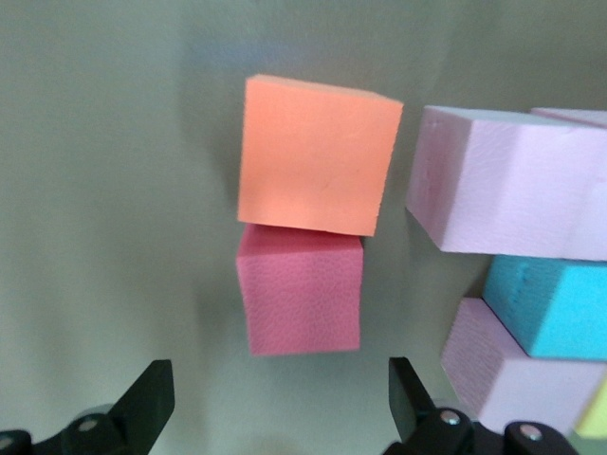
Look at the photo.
I'd like the distance from the camera to the point at (x=352, y=213). Reply in plain English.

Its depth is about 16.0 cm.

Find the distance between the point at (x=260, y=300) and the camera. Reply in plain English.

It's 16.4 cm away.

How far is the point at (x=260, y=300) located from the point at (x=73, y=389)? Reply in plain English.

My estimate is 21.7 cm.

Distance of the point at (x=186, y=265) from the lens? Reply in plain English.

The point at (x=186, y=265) sits about 23.9 cm away.

Would you say the point at (x=426, y=368) lies more than 20 cm from where the camera is? Return a boolean.

true

How far is the point at (x=564, y=108) away from the point at (x=186, y=265)? Reply in plain English.

About 24.5 cm.

distance the point at (x=426, y=368) and the point at (x=352, y=213)
Reply in plain English.

roughly 18.5 cm

